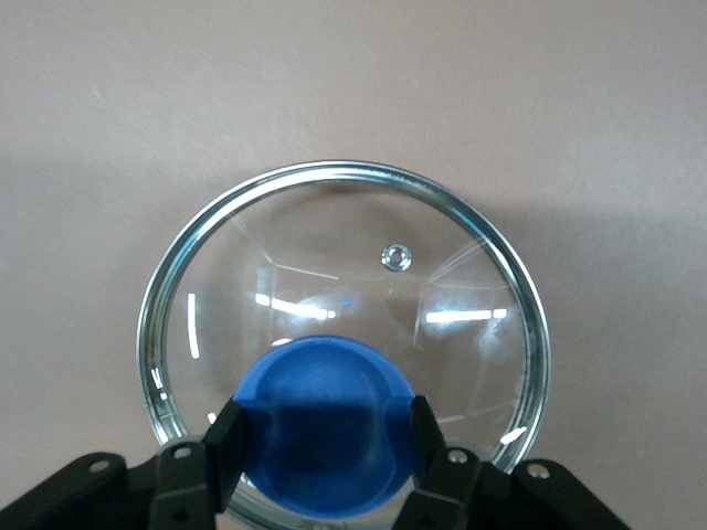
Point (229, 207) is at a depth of 17.3 centimeters.
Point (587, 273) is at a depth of 22.4 centimeters.
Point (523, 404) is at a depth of 18.6 centimeters.
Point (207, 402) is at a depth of 21.0 centimeters.
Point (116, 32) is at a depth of 20.3 centimeters.
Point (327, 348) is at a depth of 13.8 centimeters.
